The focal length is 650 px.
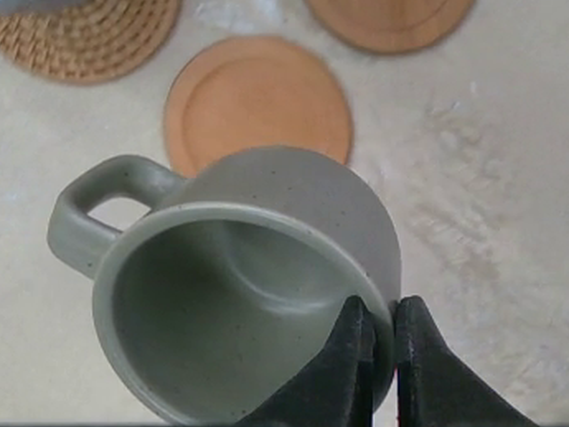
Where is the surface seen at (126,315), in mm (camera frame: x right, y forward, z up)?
(-35, 152, -23)

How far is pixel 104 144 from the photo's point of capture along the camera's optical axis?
0.334 m

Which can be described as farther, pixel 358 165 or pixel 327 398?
pixel 358 165

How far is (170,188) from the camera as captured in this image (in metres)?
0.169

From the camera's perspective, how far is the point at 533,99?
319 millimetres

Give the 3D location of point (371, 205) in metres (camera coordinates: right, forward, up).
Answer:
(0.021, 0.157, 0.002)

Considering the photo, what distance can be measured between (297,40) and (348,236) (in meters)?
0.205

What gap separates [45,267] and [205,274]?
194 mm

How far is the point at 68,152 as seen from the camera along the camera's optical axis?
335 millimetres

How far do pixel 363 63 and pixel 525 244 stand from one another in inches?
5.00

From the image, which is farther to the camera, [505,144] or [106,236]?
[505,144]

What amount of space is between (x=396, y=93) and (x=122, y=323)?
8.33 inches

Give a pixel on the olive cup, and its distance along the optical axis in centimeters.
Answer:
(241, 281), 18.3 centimeters

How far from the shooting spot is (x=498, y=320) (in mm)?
338

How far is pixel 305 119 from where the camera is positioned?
12.63 inches

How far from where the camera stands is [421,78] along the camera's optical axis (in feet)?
1.051

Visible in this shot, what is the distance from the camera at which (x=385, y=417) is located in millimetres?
102

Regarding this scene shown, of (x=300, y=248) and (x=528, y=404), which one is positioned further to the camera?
(x=528, y=404)
